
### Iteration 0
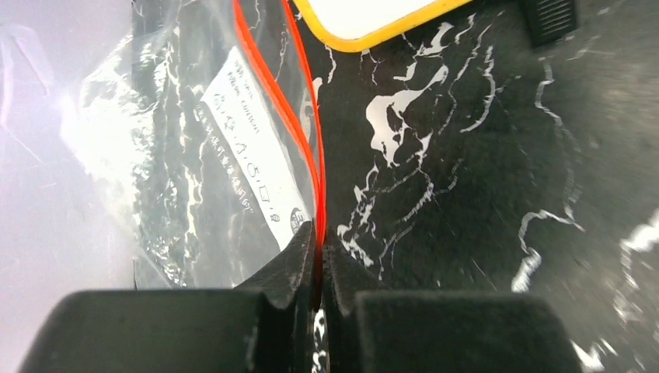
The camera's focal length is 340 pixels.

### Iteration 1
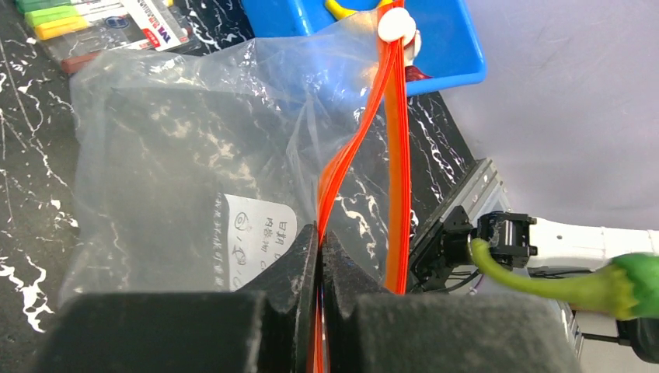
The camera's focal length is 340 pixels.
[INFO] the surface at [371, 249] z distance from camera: 49.8 centimetres
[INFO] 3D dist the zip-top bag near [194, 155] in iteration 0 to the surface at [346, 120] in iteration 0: 14.8 centimetres
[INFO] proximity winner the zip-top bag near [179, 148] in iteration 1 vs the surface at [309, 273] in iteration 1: the surface at [309, 273] in iteration 1
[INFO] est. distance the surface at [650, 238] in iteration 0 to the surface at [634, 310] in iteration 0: 3.2 centimetres
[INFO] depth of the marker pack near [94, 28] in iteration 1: 32.6 centimetres
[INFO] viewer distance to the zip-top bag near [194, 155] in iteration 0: 28.2 centimetres
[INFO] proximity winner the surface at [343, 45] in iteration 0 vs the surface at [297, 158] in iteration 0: the surface at [343, 45] in iteration 0
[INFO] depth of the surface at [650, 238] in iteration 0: 13.4 centimetres
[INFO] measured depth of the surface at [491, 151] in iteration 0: 16.0 centimetres
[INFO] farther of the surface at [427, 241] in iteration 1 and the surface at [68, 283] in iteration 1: the surface at [427, 241] in iteration 1
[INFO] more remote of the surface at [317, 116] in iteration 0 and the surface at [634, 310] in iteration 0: the surface at [317, 116] in iteration 0
